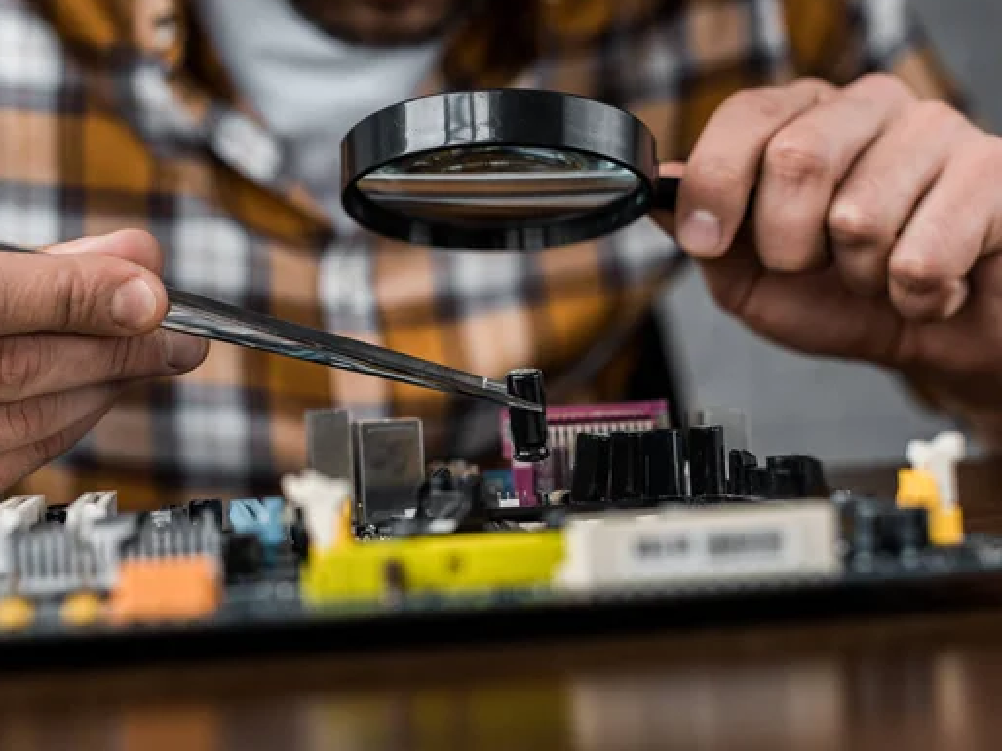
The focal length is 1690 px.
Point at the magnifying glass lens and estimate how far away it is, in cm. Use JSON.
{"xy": [498, 184], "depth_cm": 40.2}
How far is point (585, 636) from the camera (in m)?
0.297
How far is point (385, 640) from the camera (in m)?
0.296
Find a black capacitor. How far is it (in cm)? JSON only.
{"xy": [529, 418], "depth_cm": 39.1}
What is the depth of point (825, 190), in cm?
44.3
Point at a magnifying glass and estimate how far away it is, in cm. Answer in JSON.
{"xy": [501, 170], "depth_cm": 39.1}
